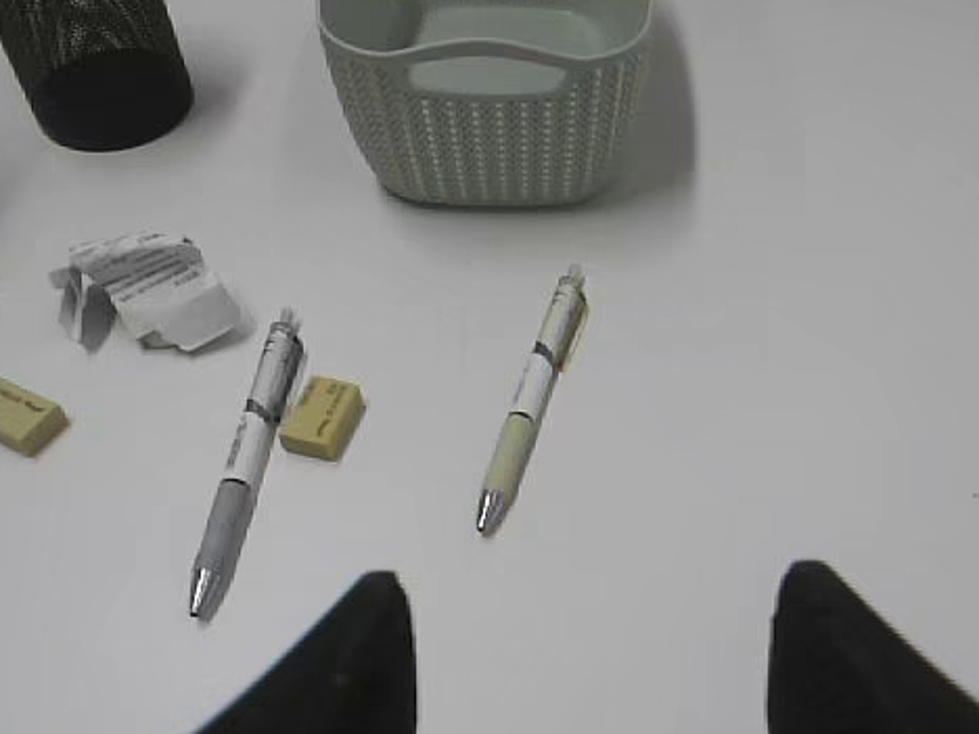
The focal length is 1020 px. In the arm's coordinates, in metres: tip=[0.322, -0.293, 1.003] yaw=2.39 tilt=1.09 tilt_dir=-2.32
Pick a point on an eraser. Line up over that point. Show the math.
Eraser: at (11, 415)
Spot straight below the gripper: below the image
Error right in the image ~ -0.220 m
Error up in the image ~ 0.202 m
Image right, in the arm's axes = (cos(yaw), sin(yaw)) = (cos(2.39), sin(2.39)) = (-0.731, 0.683)
Image up, in the arm's axes = (-sin(yaw), cos(yaw)) = (-0.683, -0.731)
Move = error right * image right + error up * image up = -0.220 * (-0.731, 0.683) + 0.202 * (-0.683, -0.731) = (0.023, -0.298) m
Target = tip + move = (0.322, -0.293) + (0.023, -0.298) = (0.345, -0.591) m
Distance to move = sqrt(0.023**2 + (-0.298)**2) = 0.299 m
Lined up to begin with (within 0.02 m)? 0.299 >= 0.02, so no
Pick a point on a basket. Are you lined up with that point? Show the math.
Basket: at (486, 84)
Spot straight below the gripper: below the image
Error right in the image ~ -0.042 m
Error up in the image ~ 0.354 m
Image right, in the arm's axes = (cos(yaw), sin(yaw)) = (cos(2.39), sin(2.39)) = (-0.731, 0.683)
Image up, in the arm's axes = (-sin(yaw), cos(yaw)) = (-0.683, -0.731)
Move = error right * image right + error up * image up = -0.042 * (-0.731, 0.683) + 0.354 * (-0.683, -0.731) = (-0.211, -0.287) m
Target = tip + move = (0.322, -0.293) + (-0.211, -0.287) = (0.111, -0.580) m
Distance to move = sqrt((-0.211)**2 + (-0.287)**2) = 0.356 m
Lined up (within 0.02 m)? 0.356 >= 0.02, so no
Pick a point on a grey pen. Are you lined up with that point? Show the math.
Grey pen: at (281, 356)
Spot straight below the gripper: below the image
Error right in the image ~ -0.124 m
Error up in the image ~ 0.236 m
Image right, in the arm's axes = (cos(yaw), sin(yaw)) = (cos(2.39), sin(2.39)) = (-0.731, 0.683)
Image up, in the arm's axes = (-sin(yaw), cos(yaw)) = (-0.683, -0.731)
Move = error right * image right + error up * image up = -0.124 * (-0.731, 0.683) + 0.236 * (-0.683, -0.731) = (-0.071, -0.257) m
Target = tip + move = (0.322, -0.293) + (-0.071, -0.257) = (0.251, -0.550) m
Distance to move = sqrt((-0.071)**2 + (-0.257)**2) = 0.267 m
Lined up (within 0.02 m)? 0.267 >= 0.02, so no
